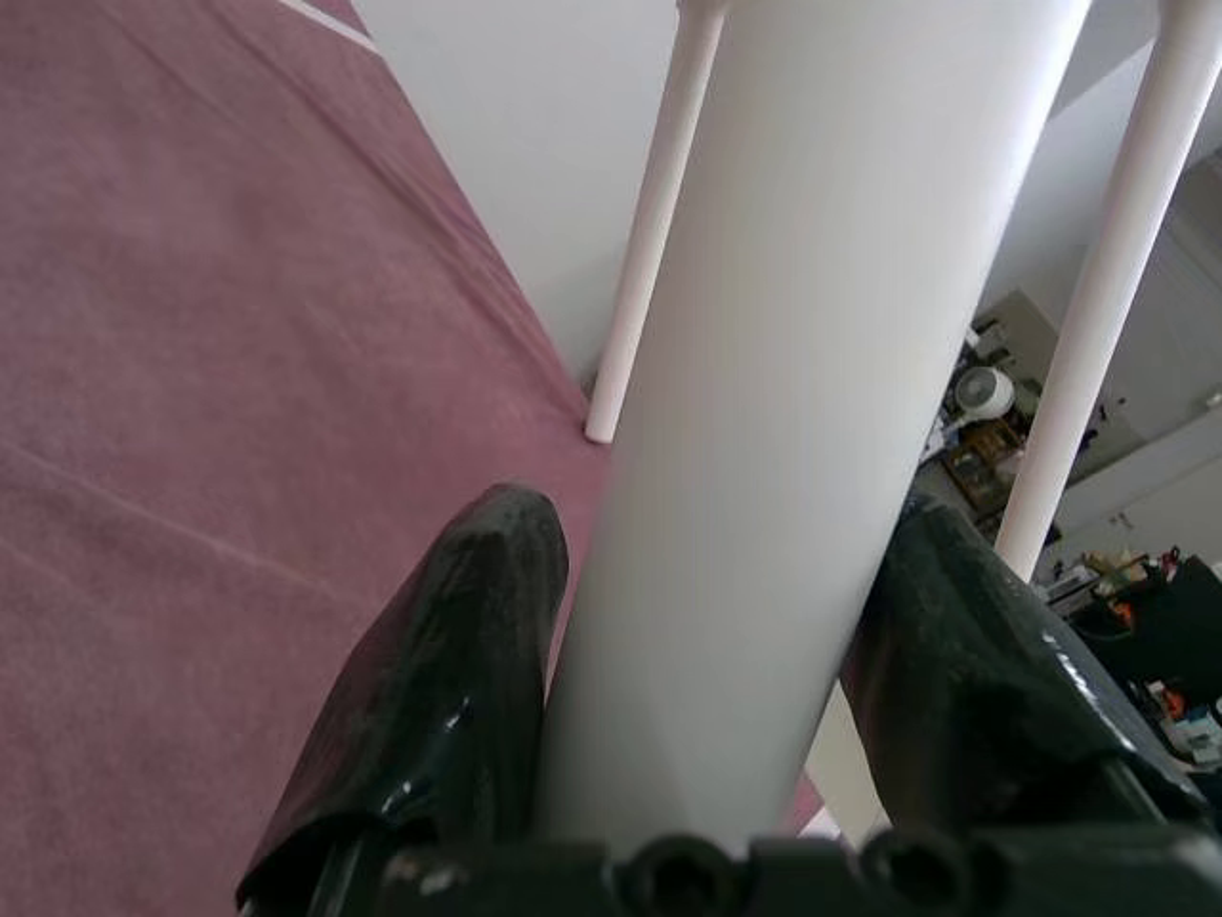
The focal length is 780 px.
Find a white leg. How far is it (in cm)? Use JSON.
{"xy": [867, 138], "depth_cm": 6.4}
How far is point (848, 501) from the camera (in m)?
0.068
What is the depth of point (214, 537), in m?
0.327
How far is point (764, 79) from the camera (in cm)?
6.8
